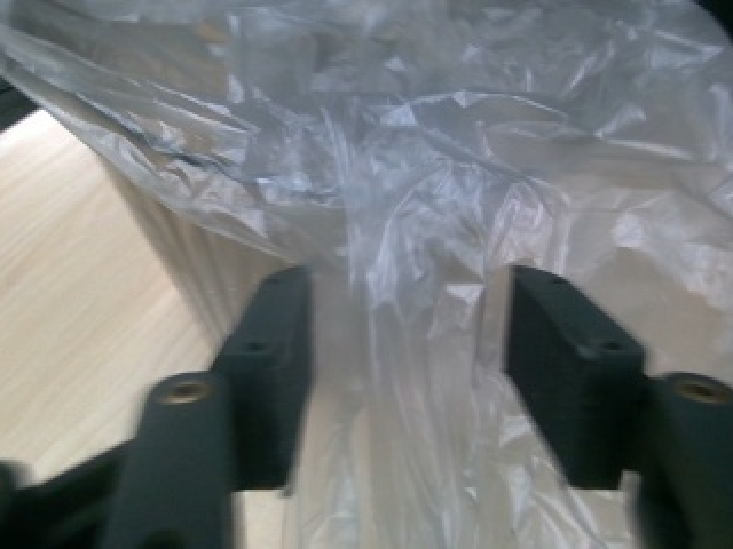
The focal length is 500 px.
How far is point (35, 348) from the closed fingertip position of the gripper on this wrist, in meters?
0.32

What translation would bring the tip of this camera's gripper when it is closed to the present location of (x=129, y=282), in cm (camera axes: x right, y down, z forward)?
(-18.2, -0.2, 24.7)

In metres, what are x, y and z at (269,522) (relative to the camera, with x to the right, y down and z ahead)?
(-0.060, 0.152, 0.303)

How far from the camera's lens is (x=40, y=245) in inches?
14.25

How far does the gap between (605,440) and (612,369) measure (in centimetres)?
1.1

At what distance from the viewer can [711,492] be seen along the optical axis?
0.05 m

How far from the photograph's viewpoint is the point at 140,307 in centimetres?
35.3

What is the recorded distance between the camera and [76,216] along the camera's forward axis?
37.8 cm

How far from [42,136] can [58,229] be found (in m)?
0.10

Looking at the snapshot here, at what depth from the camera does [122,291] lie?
357 millimetres

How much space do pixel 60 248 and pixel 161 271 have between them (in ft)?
0.25

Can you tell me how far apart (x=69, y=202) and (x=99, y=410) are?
168mm

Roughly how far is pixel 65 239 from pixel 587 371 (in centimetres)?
39.5

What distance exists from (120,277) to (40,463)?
130 mm

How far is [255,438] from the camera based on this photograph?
73 mm

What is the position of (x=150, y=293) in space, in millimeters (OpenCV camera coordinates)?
(-157, 14, 359)

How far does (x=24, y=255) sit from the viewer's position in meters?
0.36

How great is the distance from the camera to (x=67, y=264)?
1.177 feet

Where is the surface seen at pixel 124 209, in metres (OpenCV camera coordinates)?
(-0.190, -0.051, 0.387)

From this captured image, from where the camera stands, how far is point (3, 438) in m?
0.30
